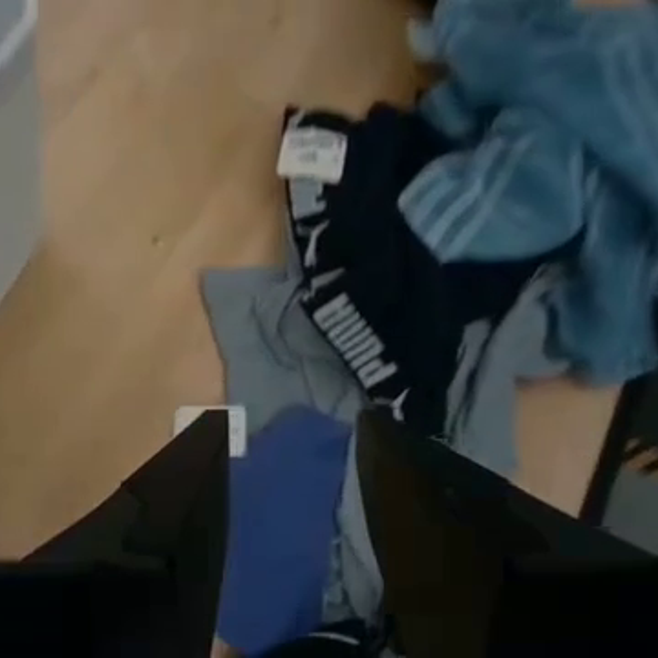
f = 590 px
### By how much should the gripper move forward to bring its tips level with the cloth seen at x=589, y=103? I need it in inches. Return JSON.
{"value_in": 13.5}

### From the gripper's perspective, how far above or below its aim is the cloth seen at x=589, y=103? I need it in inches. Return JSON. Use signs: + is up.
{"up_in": 2.7}

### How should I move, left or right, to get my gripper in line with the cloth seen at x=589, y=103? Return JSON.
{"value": "right"}

